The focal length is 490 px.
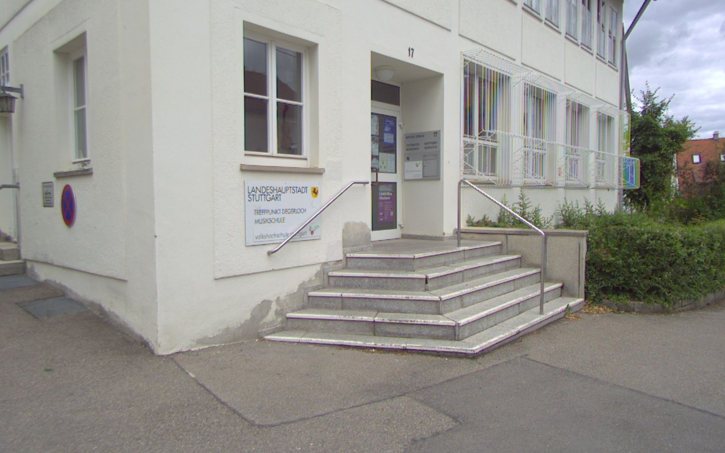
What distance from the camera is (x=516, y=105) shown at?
992cm

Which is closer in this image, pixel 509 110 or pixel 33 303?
pixel 33 303

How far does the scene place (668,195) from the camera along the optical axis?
18.4 m

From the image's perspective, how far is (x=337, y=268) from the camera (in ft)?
19.8

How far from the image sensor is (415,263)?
6071 mm

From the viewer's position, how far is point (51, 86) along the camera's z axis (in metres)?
5.70

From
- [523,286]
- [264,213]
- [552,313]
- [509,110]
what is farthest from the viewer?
[509,110]

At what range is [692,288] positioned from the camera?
27.2ft

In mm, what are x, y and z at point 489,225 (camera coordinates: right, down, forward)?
(2008, -19, 7850)

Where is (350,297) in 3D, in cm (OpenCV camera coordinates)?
(-15, 78, 555)

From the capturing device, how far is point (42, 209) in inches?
238

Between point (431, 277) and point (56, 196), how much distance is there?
4550 millimetres

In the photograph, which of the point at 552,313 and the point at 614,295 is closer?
the point at 552,313

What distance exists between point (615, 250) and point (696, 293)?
7.76 ft

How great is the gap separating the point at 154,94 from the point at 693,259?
8735mm

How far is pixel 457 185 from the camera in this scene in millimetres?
8320

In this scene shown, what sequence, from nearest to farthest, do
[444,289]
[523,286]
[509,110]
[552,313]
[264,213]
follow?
1. [264,213]
2. [444,289]
3. [552,313]
4. [523,286]
5. [509,110]

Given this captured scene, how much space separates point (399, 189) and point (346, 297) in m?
3.24

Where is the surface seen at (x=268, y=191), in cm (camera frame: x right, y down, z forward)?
(-101, -37, 521)

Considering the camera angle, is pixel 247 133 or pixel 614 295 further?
pixel 614 295

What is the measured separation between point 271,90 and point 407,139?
3179 mm

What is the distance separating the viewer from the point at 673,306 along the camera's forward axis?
25.5 feet

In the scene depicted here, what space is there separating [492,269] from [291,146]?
3.26 metres
